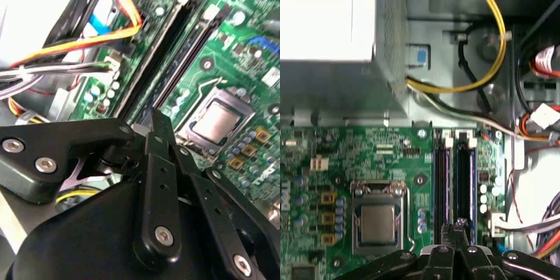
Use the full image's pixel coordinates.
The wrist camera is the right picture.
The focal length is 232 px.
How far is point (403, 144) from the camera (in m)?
0.215
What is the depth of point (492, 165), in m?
0.219
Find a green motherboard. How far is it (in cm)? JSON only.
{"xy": [387, 157], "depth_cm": 21.4}
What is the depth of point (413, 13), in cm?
21.8
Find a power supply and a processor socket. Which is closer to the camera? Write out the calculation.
Power supply: pixel (312, 28), depth ≈ 7.4 cm
Processor socket: pixel (376, 221), depth ≈ 20.6 cm
Depths: 7.4 < 20.6
Closer: power supply
